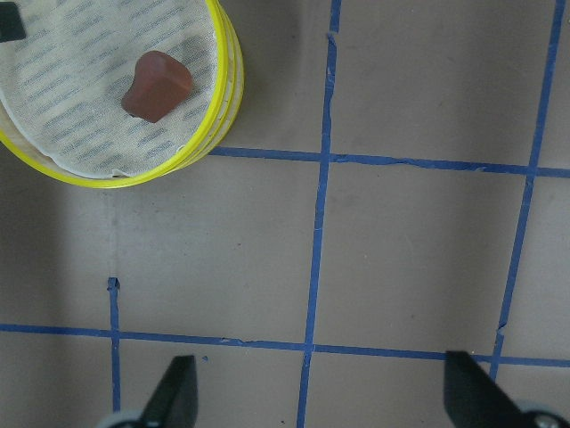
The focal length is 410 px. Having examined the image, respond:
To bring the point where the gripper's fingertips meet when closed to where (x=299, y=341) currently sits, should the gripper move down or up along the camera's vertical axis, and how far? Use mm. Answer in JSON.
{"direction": "down", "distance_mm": 102}

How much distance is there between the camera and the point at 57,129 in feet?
1.230

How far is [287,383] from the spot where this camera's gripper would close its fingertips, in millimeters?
401

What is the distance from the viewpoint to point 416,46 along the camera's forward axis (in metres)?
0.442

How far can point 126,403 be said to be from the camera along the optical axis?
538mm

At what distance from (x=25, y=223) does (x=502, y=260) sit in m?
0.571

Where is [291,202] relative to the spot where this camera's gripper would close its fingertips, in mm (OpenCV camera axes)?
(-9, -70, 319)

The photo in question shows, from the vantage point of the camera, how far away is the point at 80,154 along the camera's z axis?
0.380 meters

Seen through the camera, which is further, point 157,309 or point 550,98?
point 157,309

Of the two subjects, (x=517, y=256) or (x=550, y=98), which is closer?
(x=550, y=98)

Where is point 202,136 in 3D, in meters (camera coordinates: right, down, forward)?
(-0.074, -0.063, 0.348)

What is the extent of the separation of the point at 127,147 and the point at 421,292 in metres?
0.366

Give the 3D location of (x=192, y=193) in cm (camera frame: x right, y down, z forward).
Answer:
(-11.4, -2.0, 47.9)

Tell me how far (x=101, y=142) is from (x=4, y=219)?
0.213 meters

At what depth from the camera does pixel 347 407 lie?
53.2cm

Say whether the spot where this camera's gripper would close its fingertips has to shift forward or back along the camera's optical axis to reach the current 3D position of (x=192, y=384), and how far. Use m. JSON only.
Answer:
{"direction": "back", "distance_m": 0.018}

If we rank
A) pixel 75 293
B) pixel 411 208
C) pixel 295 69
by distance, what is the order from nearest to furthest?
pixel 295 69 → pixel 411 208 → pixel 75 293

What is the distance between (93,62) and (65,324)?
0.330m

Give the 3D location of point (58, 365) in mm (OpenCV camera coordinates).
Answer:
(-300, 199, 529)

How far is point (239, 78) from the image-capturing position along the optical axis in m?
0.408

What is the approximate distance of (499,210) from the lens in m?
0.476

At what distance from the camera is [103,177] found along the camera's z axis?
0.378 metres

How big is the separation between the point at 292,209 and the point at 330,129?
101 millimetres

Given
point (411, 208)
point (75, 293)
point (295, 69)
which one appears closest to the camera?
point (295, 69)

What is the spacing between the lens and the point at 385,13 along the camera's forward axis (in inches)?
17.14

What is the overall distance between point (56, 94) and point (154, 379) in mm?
361

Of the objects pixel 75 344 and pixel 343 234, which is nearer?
pixel 343 234
